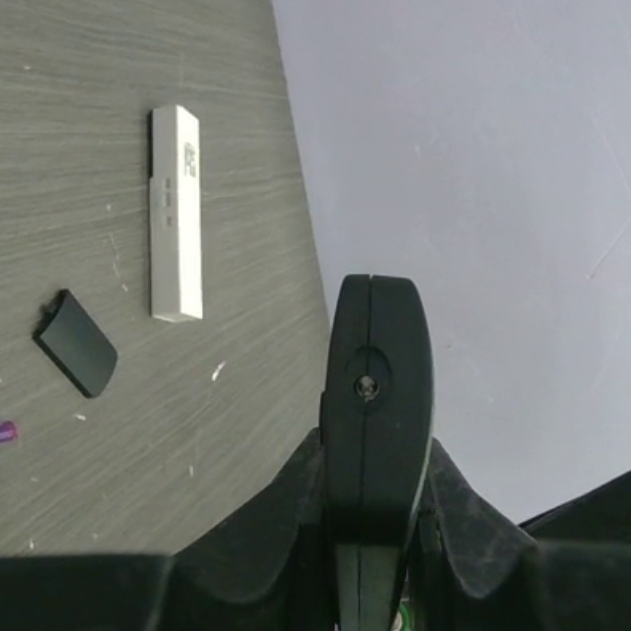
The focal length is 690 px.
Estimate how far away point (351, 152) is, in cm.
79.5
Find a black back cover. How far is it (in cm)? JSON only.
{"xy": [77, 343], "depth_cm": 39.5}
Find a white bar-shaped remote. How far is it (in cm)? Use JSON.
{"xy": [172, 211], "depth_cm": 47.9}
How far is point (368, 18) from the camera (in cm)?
75.2
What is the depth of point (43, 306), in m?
0.379
